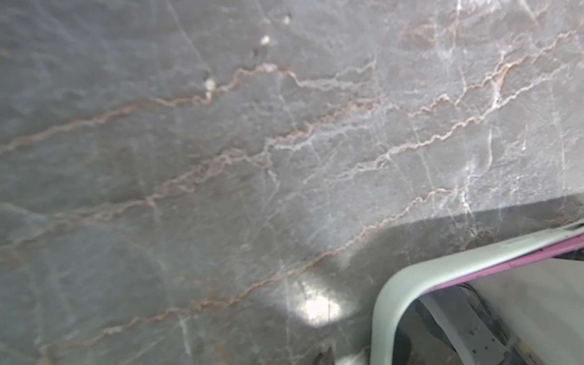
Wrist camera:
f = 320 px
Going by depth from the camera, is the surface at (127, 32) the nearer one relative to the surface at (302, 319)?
Yes
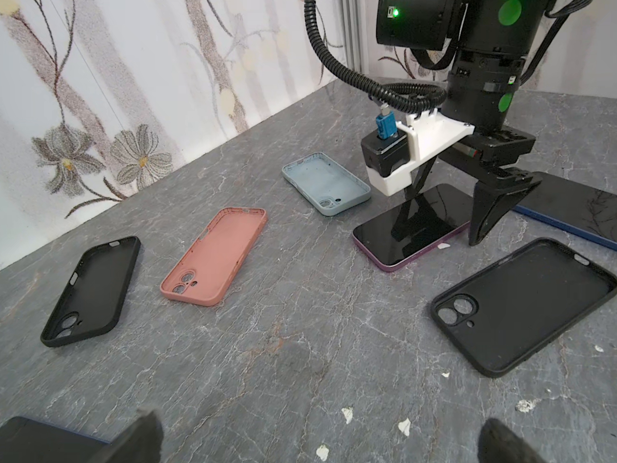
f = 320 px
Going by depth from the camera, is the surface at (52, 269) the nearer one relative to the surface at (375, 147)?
No
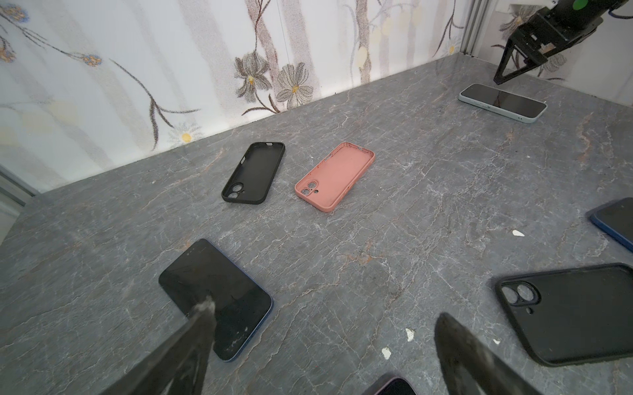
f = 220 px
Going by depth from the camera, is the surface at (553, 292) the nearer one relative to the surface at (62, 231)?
Yes
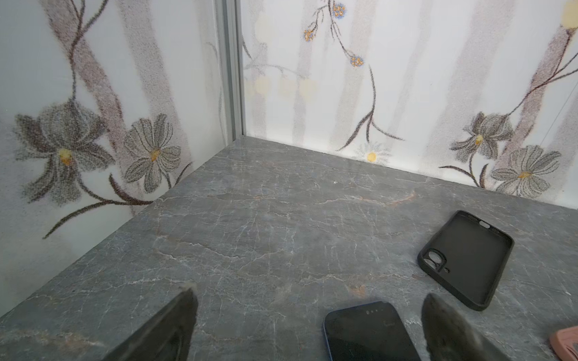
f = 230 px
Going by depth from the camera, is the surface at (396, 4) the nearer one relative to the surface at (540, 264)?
No
